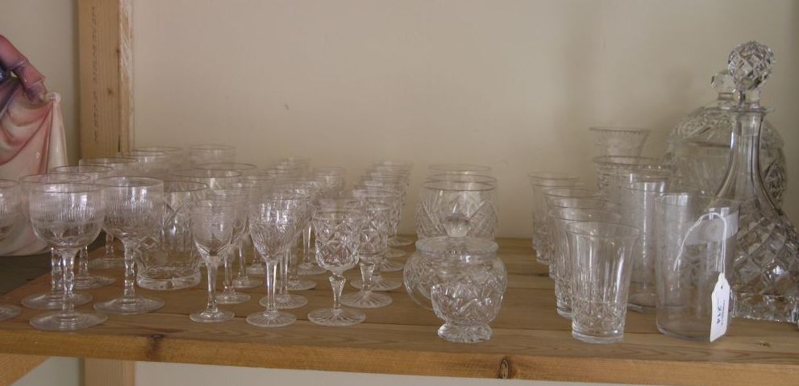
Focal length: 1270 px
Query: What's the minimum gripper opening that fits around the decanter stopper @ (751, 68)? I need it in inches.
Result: I'd say 1.6 in.
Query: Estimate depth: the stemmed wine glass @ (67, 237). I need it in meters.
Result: Estimated at 1.123 m.
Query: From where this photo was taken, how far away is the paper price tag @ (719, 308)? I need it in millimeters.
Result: Maybe 1103 mm.
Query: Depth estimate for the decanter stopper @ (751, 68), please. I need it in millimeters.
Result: Around 1176 mm.
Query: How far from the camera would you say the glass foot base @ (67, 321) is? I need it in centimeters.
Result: I'd estimate 112.0 cm.
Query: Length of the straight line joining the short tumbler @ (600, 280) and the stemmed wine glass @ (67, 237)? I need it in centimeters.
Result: ~47.1 cm
